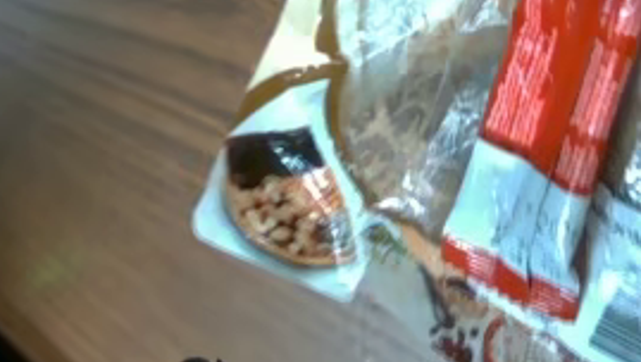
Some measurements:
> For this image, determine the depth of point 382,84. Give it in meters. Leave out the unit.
0.186
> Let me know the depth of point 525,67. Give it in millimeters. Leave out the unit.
158
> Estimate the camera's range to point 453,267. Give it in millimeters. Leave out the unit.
186
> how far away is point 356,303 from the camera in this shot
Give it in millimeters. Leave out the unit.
245
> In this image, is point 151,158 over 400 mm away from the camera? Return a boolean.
false
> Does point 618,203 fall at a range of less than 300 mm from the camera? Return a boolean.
true
